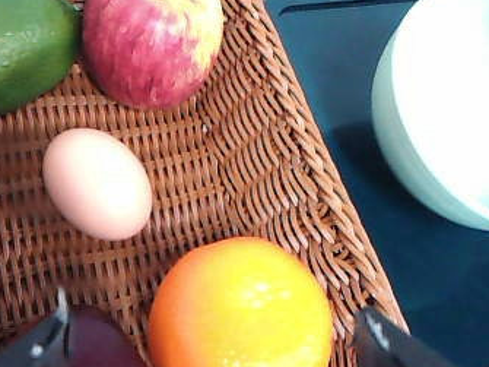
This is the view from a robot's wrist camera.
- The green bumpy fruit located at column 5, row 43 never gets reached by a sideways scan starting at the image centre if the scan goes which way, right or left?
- Right
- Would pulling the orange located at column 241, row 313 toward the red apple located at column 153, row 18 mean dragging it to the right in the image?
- No
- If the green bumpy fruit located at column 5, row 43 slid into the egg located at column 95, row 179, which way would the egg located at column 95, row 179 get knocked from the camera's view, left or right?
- Right
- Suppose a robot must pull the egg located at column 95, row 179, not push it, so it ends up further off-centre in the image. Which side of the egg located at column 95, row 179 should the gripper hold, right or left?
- Left
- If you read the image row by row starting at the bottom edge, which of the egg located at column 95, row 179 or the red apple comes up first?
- The egg
